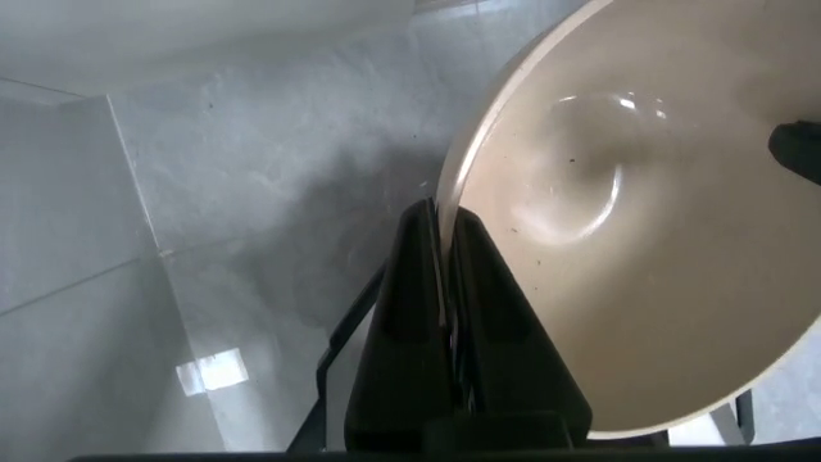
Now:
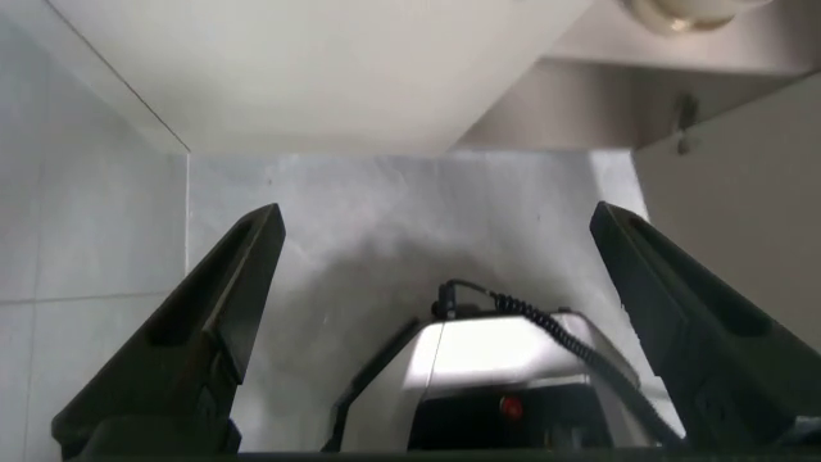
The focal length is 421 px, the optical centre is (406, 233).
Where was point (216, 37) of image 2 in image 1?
out of view
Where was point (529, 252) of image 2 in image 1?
hidden
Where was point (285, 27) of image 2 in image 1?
out of view
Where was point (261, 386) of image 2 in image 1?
[263, 331]
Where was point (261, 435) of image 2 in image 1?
[276, 375]
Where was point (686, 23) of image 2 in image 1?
out of view
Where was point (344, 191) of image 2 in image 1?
[302, 99]
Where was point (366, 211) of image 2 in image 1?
[333, 118]
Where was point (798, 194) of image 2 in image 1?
out of view
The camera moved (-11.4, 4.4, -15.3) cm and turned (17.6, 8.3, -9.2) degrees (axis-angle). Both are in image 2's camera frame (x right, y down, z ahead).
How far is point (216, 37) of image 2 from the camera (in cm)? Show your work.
Match in image 1: out of view, so can't triangulate
Estimated depth ≈ 32.3 cm
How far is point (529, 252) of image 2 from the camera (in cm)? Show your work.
Match in image 1: hidden, so can't triangulate
Estimated depth ≈ 86.5 cm
